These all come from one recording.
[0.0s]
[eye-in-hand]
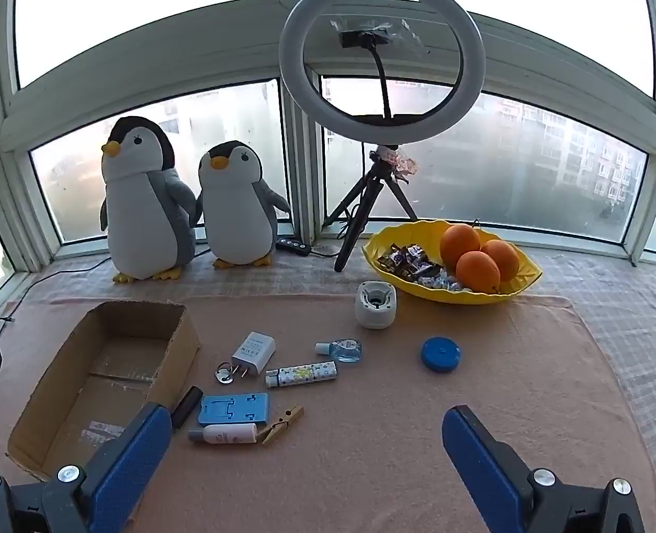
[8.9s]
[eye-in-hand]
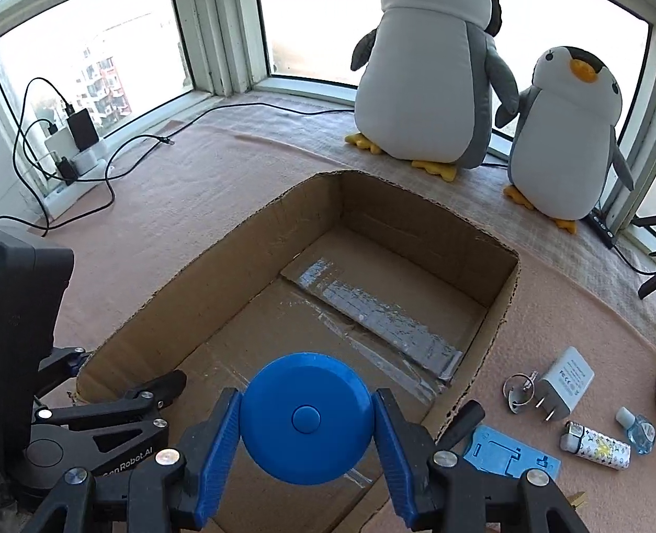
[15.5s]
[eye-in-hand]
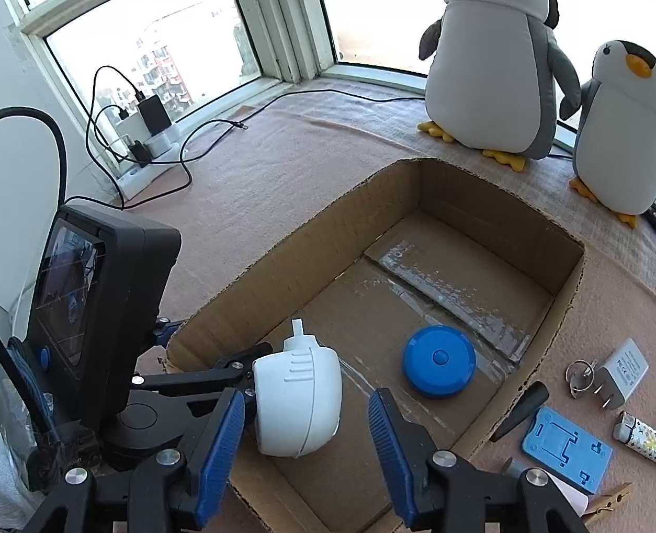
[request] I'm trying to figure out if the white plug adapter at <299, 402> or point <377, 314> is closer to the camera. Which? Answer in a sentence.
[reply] For the white plug adapter at <299, 402> versus point <377, 314>, closer to the camera is the white plug adapter at <299, 402>.
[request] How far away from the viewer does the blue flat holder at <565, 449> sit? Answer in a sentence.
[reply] The range from the camera to the blue flat holder at <565, 449> is 15 cm.
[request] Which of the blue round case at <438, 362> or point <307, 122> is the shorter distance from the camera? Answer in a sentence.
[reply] Of the blue round case at <438, 362> and point <307, 122>, the shallower in depth is the blue round case at <438, 362>.
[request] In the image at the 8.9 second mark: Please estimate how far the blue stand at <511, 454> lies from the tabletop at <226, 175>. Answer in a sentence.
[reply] Measured in 3D, the distance from the blue stand at <511, 454> to the tabletop at <226, 175> is 40 cm.
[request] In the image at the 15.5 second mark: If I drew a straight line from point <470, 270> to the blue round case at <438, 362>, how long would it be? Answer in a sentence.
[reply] The distance separating point <470, 270> and the blue round case at <438, 362> is roughly 9 cm.
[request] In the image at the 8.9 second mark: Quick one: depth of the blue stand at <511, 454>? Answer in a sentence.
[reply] The blue stand at <511, 454> appears at a camera distance of 16 cm.
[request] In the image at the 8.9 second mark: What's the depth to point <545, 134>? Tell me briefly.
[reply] The camera sees point <545, 134> at a depth of 27 cm.
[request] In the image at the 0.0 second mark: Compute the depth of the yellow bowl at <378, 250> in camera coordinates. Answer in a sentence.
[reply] The estimated depth of the yellow bowl at <378, 250> from the camera is 53 cm.
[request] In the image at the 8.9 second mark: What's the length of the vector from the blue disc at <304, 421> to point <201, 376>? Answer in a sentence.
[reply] Taking depth into account, the blue disc at <304, 421> and point <201, 376> are 13 cm apart.
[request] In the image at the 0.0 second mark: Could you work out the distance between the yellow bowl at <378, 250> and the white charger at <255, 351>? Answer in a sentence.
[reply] A straight line from the yellow bowl at <378, 250> to the white charger at <255, 351> would be 27 cm long.
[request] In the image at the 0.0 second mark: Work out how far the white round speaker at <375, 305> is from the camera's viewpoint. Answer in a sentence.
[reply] Seen from the camera, the white round speaker at <375, 305> lies at a depth of 41 cm.
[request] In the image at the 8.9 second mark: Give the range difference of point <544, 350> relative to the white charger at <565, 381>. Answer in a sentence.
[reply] The additional distance from the camera to point <544, 350>, beyond the white charger at <565, 381>, is 4 cm.
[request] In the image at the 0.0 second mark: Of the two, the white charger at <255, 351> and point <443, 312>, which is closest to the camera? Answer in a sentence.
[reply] Looking at the white charger at <255, 351> and point <443, 312>, what sits nearer the lens is the white charger at <255, 351>.
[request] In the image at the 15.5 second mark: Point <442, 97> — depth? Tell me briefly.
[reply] Point <442, 97> lies at roughly 35 cm from the camera.
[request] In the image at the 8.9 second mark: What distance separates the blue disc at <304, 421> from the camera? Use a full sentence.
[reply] The distance between the camera and the blue disc at <304, 421> comes out to 10 cm.
